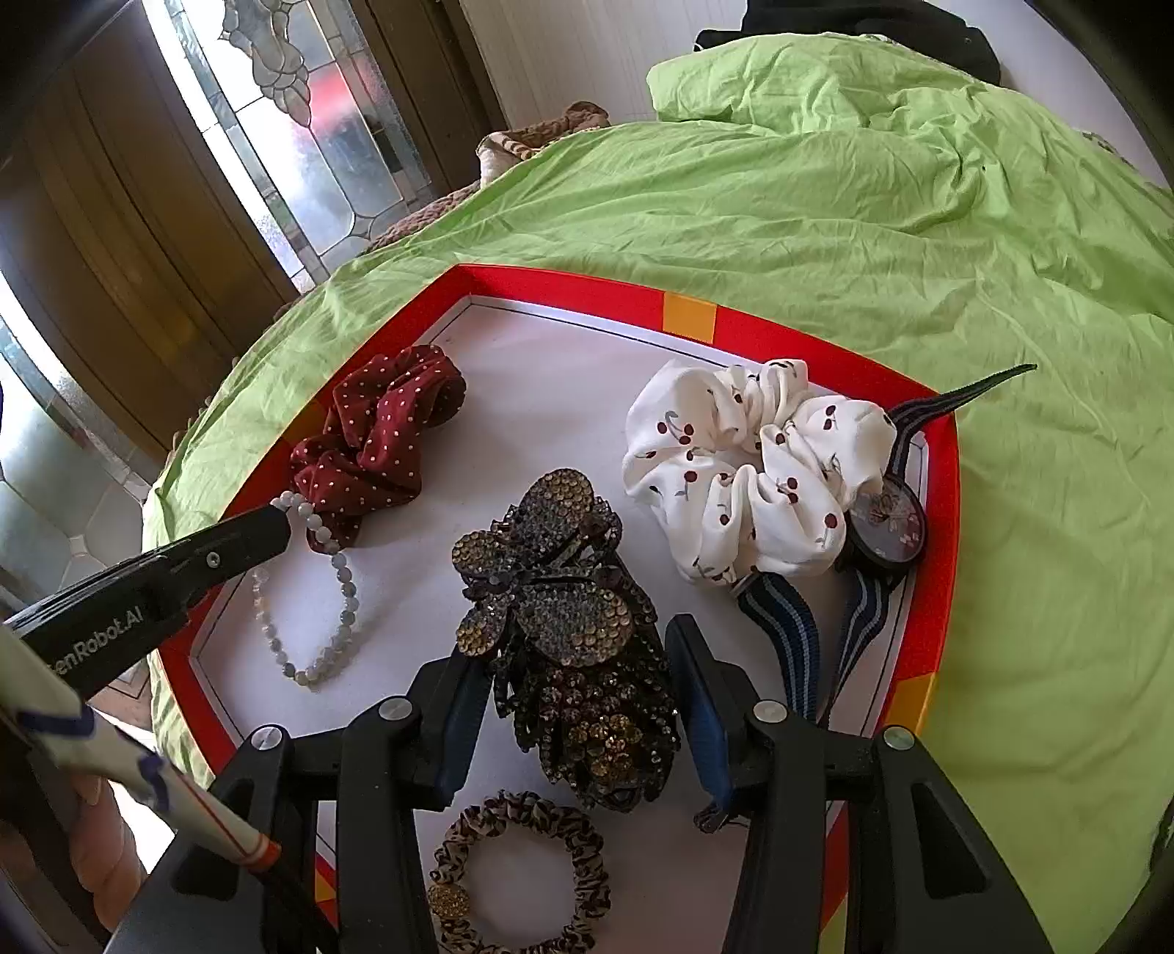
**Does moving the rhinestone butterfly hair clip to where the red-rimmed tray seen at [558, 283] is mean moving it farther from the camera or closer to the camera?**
farther

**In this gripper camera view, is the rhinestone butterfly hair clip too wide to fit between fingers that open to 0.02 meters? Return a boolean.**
true

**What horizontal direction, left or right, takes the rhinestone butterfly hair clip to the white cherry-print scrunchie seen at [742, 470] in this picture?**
right

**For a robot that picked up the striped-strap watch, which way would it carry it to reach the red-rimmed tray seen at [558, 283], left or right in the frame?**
left

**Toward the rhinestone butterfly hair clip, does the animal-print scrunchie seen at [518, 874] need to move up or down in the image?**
up

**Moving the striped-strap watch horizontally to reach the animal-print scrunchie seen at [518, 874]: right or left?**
left

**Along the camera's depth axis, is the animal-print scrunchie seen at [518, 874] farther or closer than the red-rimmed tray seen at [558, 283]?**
closer

